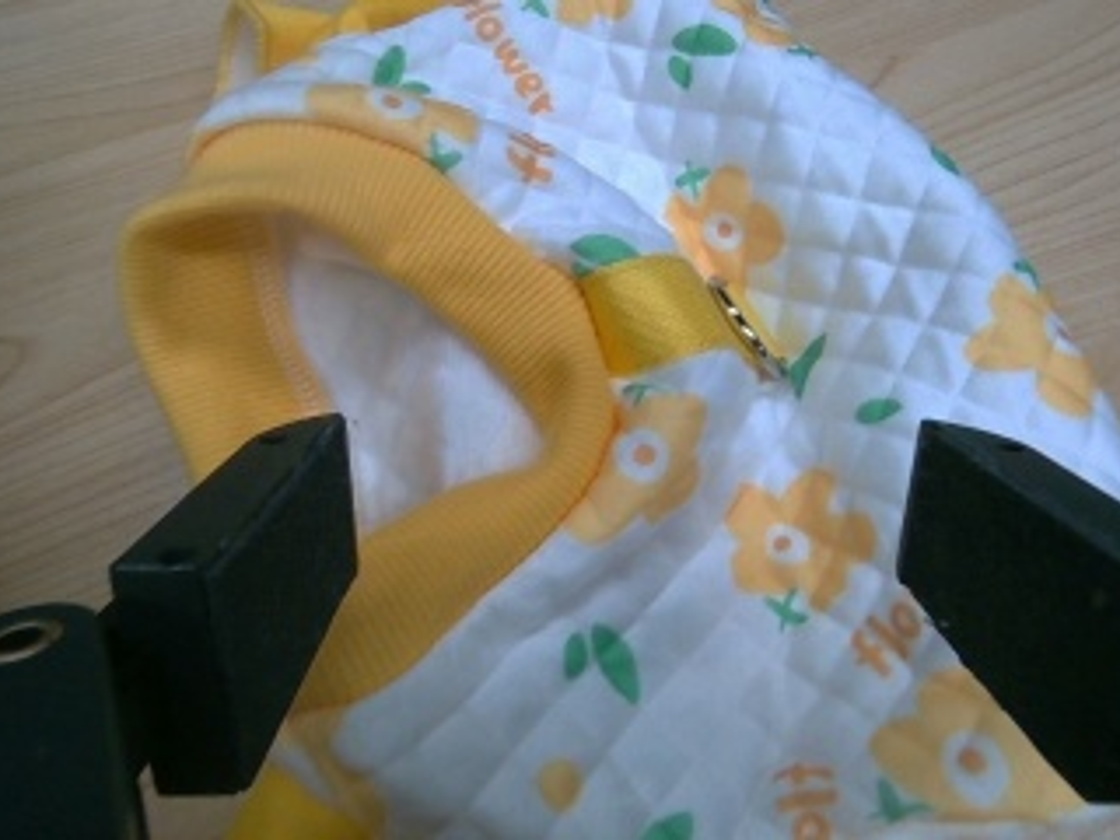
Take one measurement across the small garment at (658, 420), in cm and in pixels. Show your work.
Actual size ≈ 15.9 cm
Opposite edges: (173, 420), (1114, 420)
Apparent size = 1114 - 173 = 941 px
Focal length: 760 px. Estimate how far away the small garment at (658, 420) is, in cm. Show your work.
Distance = focal length * actual size / apparent size = 760 * 15.9 / 941 = 12.8 cm
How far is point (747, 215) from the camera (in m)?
0.160
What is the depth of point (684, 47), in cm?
16.2
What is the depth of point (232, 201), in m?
0.123
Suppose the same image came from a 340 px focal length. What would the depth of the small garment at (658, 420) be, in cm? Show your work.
Distance = focal length * actual size / apparent size = 340 * 15.9 / 941 = 5.7 cm
